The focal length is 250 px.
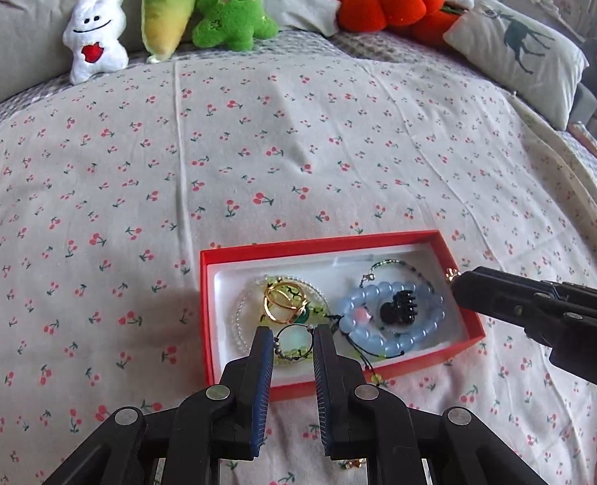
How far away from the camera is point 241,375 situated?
89 mm

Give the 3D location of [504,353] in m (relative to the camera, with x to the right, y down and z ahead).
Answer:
(0.188, 0.099, 0.212)

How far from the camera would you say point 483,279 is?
125mm

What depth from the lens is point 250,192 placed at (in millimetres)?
272

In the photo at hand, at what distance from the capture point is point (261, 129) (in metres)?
0.33

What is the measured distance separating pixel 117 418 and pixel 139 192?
0.823 ft

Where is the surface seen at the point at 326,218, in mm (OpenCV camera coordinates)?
(25, -22, 271)

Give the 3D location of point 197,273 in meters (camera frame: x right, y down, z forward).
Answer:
(-0.081, 0.024, 0.230)

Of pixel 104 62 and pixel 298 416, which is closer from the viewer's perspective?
pixel 298 416

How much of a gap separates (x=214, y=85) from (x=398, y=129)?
0.830 ft

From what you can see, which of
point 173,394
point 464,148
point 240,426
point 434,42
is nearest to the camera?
point 240,426

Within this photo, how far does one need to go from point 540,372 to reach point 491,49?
2.396ft

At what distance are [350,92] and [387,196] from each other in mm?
186

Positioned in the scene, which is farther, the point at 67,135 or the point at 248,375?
the point at 67,135

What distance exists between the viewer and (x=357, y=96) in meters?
0.38

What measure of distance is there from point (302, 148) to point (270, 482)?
312 millimetres

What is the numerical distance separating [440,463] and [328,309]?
139 millimetres

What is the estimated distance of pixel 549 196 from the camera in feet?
1.15

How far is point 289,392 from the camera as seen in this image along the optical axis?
16.1 cm

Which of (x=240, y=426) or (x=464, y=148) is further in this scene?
(x=464, y=148)

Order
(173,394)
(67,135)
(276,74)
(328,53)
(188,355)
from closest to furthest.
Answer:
(173,394) < (188,355) < (67,135) < (276,74) < (328,53)

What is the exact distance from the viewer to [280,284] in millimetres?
196

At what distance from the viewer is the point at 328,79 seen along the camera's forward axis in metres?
0.38
